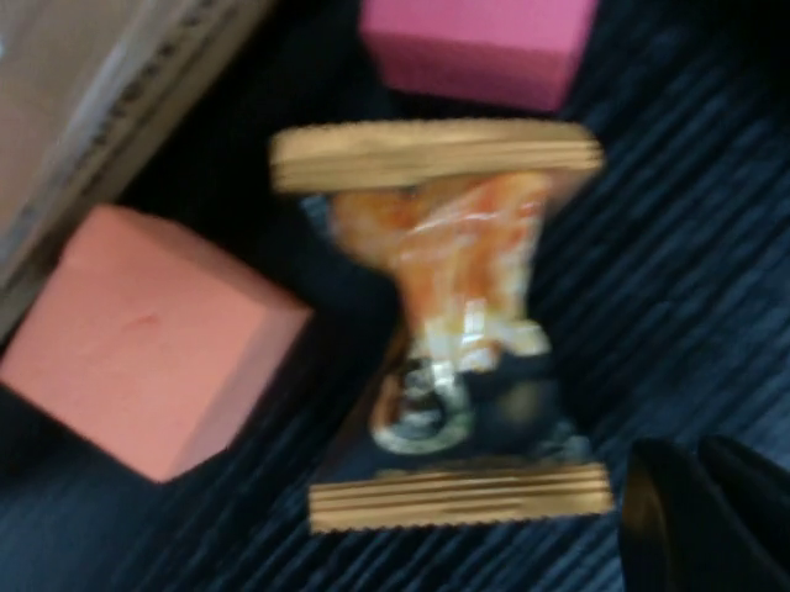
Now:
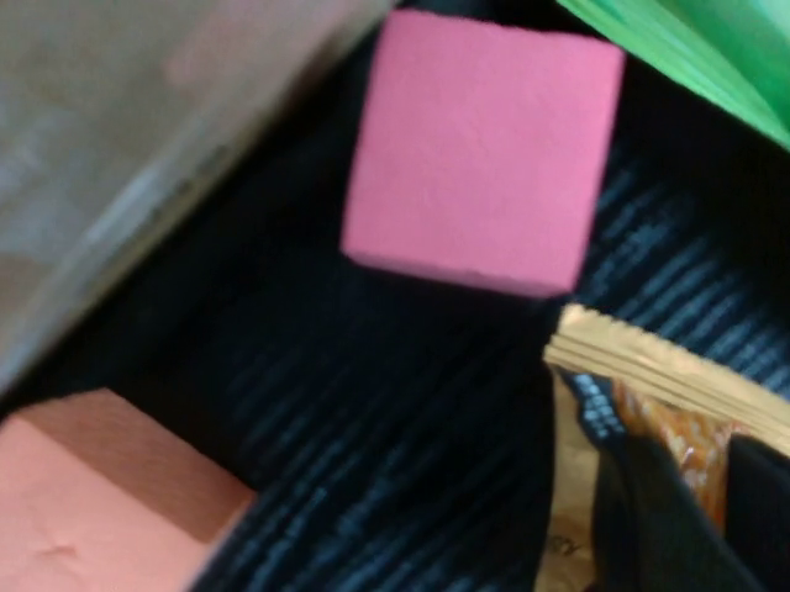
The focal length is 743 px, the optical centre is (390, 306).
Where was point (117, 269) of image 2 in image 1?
[180, 121]
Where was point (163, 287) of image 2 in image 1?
[221, 144]
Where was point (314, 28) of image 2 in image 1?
out of view
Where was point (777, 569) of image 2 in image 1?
on the gripper
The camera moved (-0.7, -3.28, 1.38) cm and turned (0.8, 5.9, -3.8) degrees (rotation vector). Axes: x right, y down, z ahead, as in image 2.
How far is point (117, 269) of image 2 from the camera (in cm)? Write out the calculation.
Same point in image 1: (180, 121)
Lens distortion: small
Corrected for the turn = (180, 121) rotated by (-0.8, -5.9, 3.8) degrees = (109, 109)
Disparity in y = 109 − 269 = -160 px
Pixels from centre = 109 − 306 = -197 px
Depth = (focal length × move down − pixels from centre × move ahead) / disparity = (743 × (-3.28) − (-197) × 1.38) / (-160) = (-2437.04 − (-271.86)) / (-160) = -2165.18 / (-160) = 13.5 cm
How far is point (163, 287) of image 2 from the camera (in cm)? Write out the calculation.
Same point in image 1: (221, 144)
Lens distortion: small
Corrected for the turn = (221, 144) rotated by (-0.8, -5.9, 3.8) degrees = (150, 137)
Disparity in y = 137 − 287 = -150 px
Pixels from centre = 137 − 306 = -169 px
Depth = (focal length × move down − pixels from centre × move ahead) / disparity = (743 × (-3.28) − (-169) × 1.38) / (-150) = (-2437.04 − (-233.22)) / (-150) = -2203.82 / (-150) = 14.7 cm
